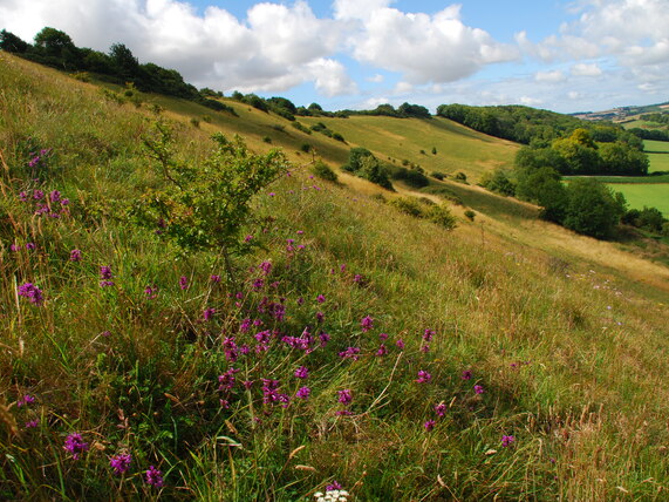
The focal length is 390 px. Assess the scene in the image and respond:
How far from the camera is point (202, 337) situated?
2.34 meters

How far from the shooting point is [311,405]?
2026 mm

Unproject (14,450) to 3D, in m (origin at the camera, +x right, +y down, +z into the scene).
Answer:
(-1.22, 0.76, 1.48)

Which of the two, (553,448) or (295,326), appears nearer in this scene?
(553,448)

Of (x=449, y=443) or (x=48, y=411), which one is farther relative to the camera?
(x=449, y=443)

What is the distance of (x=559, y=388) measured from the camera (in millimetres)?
3027

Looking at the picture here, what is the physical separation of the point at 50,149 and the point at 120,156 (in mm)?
1135

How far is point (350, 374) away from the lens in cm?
238

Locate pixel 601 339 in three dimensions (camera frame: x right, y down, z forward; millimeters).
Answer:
(3525, 1168, 5192)

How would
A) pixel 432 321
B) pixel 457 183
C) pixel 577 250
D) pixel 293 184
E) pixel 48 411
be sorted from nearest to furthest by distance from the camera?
1. pixel 48 411
2. pixel 432 321
3. pixel 293 184
4. pixel 577 250
5. pixel 457 183

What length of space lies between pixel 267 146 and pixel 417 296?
32.3m

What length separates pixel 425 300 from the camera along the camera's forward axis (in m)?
4.26

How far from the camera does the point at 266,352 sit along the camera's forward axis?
228 cm

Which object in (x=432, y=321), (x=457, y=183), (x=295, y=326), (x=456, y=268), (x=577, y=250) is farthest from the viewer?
(x=457, y=183)

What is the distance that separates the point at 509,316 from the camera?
14.7ft

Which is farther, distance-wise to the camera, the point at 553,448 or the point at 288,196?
the point at 288,196

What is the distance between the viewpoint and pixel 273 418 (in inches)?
74.3

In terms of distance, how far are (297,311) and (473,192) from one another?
59.8 m

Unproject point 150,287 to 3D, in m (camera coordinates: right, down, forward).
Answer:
(-1.14, 0.23, 2.41)

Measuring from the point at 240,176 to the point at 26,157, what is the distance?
123 inches

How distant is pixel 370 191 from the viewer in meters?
33.1

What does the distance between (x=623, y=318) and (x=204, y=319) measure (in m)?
8.64

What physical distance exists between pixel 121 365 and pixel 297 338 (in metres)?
0.97
